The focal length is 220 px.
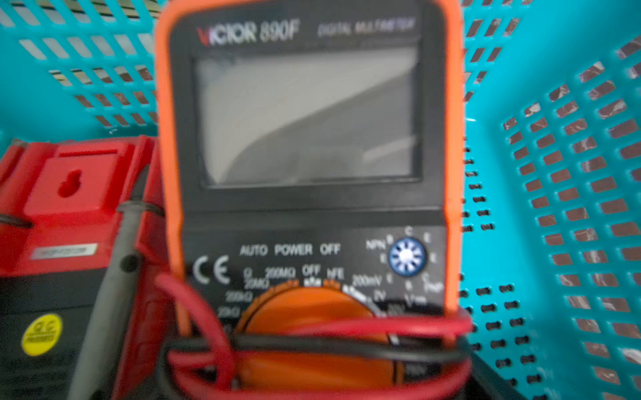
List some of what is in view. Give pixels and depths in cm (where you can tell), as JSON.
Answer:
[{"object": "orange multimeter", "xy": [304, 138]}, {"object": "basket", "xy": [555, 69], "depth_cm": 12.8}, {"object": "red multimeter", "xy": [79, 193], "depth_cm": 9.4}]

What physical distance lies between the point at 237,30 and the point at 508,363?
19.6 cm

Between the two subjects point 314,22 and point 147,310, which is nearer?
point 314,22

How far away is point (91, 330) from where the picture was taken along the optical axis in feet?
0.243

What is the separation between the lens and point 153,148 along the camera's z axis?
10.7cm

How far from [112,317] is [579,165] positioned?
222 millimetres

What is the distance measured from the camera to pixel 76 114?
13.3cm

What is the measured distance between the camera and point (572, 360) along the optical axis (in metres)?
0.123

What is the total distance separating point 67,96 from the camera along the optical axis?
0.125 metres

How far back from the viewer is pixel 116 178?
0.098 m

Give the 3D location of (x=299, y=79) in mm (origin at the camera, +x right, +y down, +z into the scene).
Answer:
(-5, -28, 55)

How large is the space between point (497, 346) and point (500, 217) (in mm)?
74

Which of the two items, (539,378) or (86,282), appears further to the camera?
(539,378)

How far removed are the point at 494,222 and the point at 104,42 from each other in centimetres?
24.2

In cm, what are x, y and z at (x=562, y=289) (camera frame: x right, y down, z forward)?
(13.9, 4.9, 12.8)

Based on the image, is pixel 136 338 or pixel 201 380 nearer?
pixel 201 380

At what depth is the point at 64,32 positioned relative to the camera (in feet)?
0.333

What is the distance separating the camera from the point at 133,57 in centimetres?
11.3
